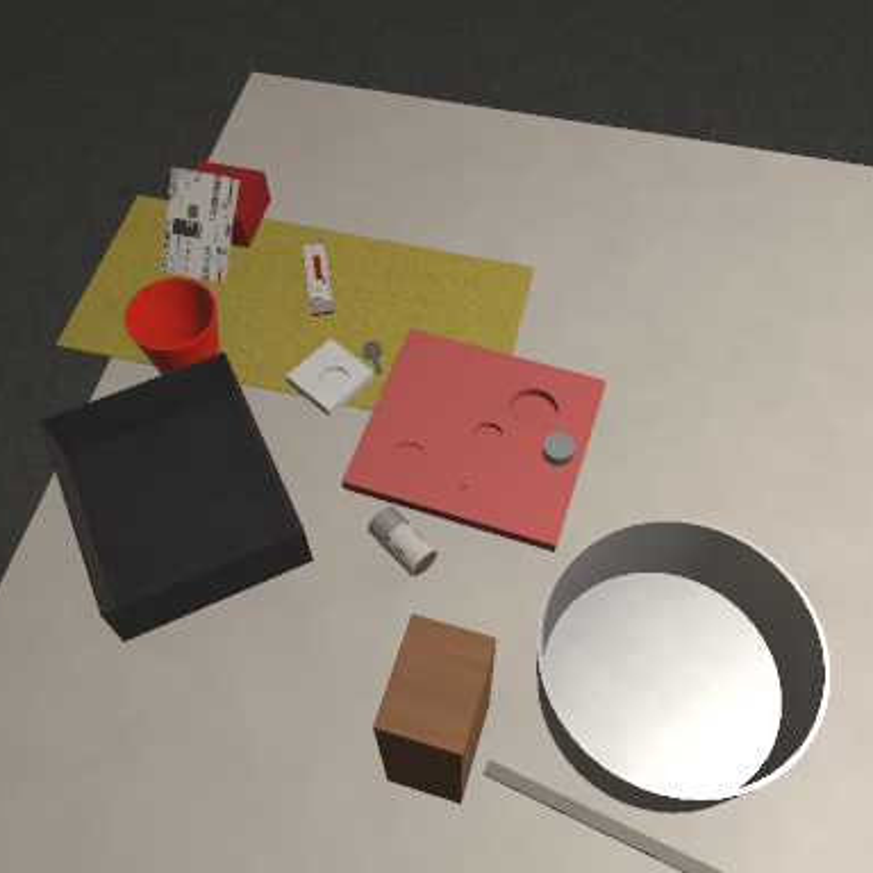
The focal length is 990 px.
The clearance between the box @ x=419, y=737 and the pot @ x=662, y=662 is 3.5 centimeters.
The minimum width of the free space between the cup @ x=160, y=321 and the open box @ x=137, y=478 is 1.1 centimeters.
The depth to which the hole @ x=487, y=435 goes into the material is 0.7 centimeters.
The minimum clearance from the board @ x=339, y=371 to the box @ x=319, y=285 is 4.0 centimeters.
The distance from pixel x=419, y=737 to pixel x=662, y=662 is 28.3 centimeters.
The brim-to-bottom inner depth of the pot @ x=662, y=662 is 9.2 centimeters.
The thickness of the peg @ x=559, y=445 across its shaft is 3.0 centimeters.
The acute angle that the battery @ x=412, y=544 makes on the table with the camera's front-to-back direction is 41 deg.
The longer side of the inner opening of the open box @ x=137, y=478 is 20.6 centimeters.
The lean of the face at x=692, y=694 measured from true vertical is 90 deg.
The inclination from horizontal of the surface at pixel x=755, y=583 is 86 deg.
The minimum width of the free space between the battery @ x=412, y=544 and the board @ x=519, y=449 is 1.1 centimeters.
